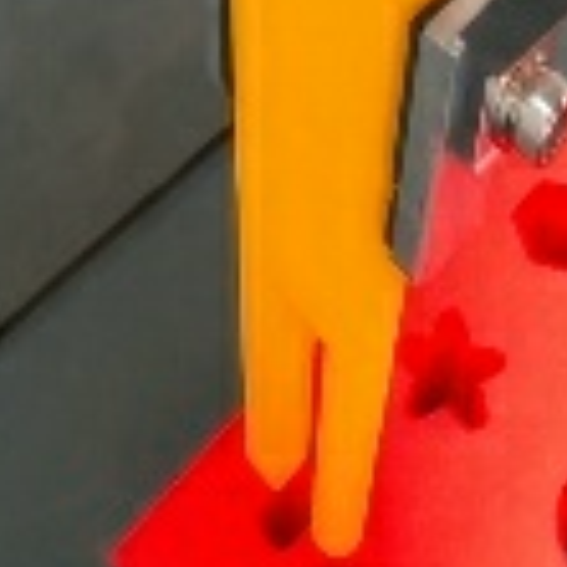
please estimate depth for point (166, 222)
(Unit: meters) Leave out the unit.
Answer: 0.384
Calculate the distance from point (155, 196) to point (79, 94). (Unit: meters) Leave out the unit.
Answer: 0.051
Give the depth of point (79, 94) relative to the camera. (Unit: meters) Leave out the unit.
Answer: 0.364
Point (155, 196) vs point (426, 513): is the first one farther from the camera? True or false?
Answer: True.
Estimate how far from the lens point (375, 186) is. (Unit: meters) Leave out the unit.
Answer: 0.141
